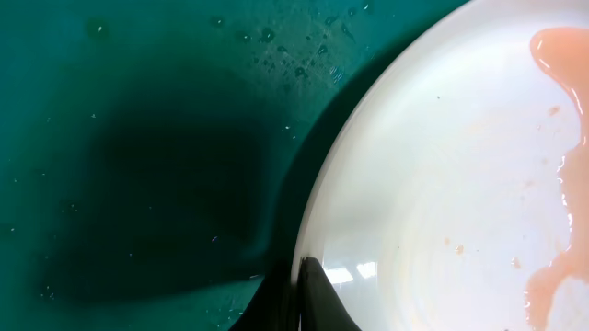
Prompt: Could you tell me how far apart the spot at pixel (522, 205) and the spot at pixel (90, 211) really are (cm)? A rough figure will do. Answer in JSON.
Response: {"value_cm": 15}

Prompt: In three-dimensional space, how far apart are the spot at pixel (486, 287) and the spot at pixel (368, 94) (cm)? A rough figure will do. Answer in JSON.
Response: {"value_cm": 9}

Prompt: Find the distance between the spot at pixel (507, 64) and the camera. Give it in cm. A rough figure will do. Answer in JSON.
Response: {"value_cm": 10}

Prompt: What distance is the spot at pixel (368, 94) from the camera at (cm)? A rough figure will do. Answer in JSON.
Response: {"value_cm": 9}

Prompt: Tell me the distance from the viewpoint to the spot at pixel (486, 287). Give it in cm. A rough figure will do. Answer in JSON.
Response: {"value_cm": 12}

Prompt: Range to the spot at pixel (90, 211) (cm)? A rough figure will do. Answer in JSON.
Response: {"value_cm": 9}

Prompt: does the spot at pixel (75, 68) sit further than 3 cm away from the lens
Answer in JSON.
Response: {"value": true}

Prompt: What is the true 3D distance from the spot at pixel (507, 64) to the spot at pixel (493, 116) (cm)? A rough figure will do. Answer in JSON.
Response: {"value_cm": 2}

